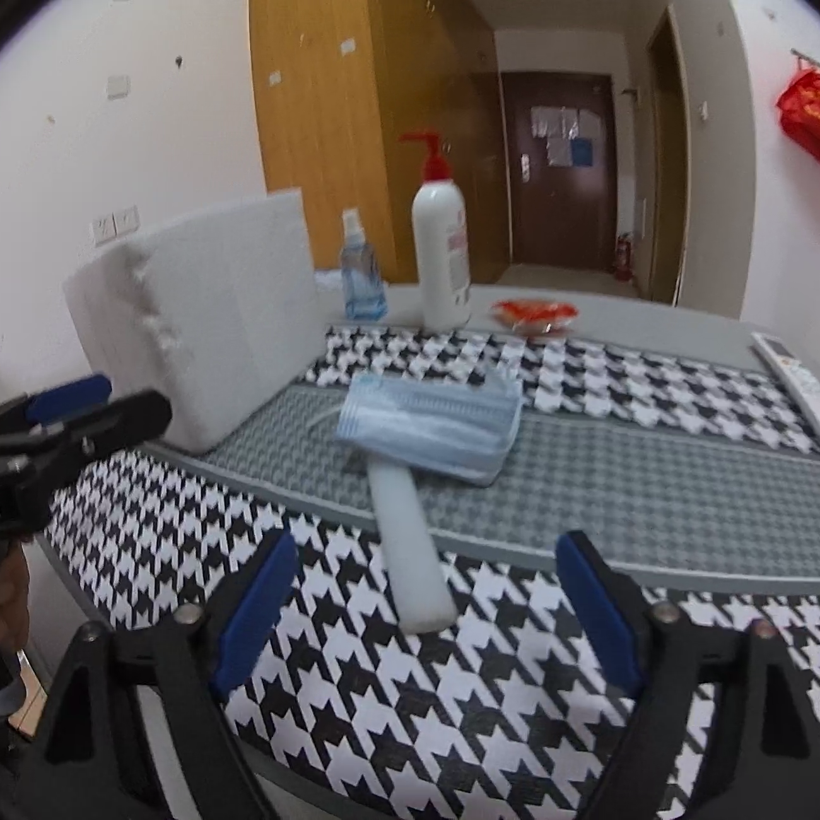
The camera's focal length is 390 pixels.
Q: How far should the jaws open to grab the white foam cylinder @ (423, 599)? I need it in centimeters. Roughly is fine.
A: 2 cm.
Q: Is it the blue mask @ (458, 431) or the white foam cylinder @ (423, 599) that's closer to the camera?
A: The white foam cylinder.
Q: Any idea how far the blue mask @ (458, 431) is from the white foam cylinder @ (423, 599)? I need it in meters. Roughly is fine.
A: 0.09 m.
